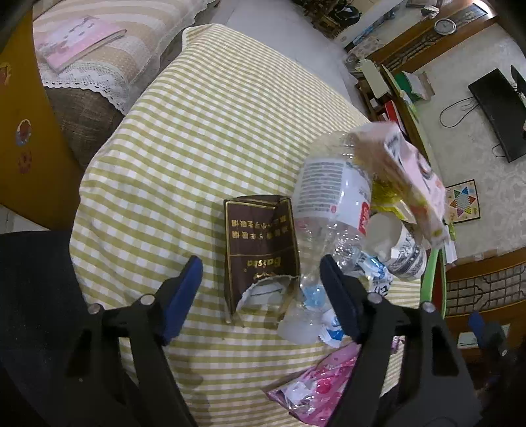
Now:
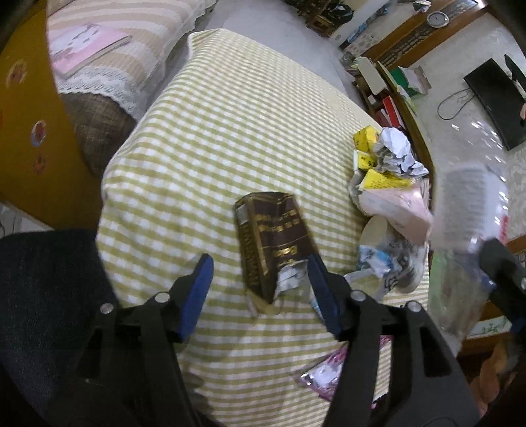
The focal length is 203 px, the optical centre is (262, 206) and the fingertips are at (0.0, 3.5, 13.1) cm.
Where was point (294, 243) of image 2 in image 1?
[279, 254]
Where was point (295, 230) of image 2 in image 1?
[282, 239]
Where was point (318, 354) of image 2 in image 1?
[291, 369]
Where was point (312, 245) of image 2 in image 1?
[295, 258]
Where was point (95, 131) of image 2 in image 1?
[83, 128]
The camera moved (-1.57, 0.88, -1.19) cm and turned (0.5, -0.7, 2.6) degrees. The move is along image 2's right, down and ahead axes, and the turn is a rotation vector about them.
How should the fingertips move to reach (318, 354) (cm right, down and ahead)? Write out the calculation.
In image 1: (291, 369)
Lens distortion: too large to triangulate
Depth ≈ 14.5 cm
Right of the camera ≈ 5.2 cm
Down from the camera ≈ 13.7 cm
Offset = (right, down, depth) − fingertips = (5.2, 13.7, 14.5) − (0.0, 3.5, 13.1) = (5.2, 10.2, 1.4) cm
Between the fingers? no
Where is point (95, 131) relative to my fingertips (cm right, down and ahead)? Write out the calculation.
In image 1: (83, 128)
Lens distortion: too large to triangulate
Depth ≈ 18.6 cm
Right of the camera ≈ -22.1 cm
Down from the camera ≈ -9.9 cm
Offset = (right, down, depth) − fingertips = (-22.1, -9.9, 18.6) − (0.0, 3.5, 13.1) = (-22.1, -13.4, 5.5) cm
Between the fingers? no
